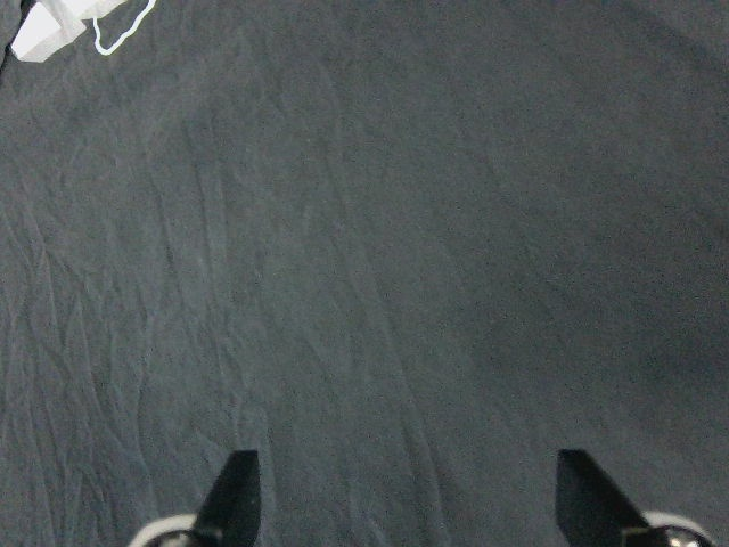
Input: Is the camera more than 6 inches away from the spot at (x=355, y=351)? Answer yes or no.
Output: Yes
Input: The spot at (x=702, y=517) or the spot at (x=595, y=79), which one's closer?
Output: The spot at (x=702, y=517)
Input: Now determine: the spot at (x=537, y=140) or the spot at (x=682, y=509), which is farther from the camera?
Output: The spot at (x=537, y=140)
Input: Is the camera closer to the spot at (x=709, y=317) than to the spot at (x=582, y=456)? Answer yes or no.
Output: No
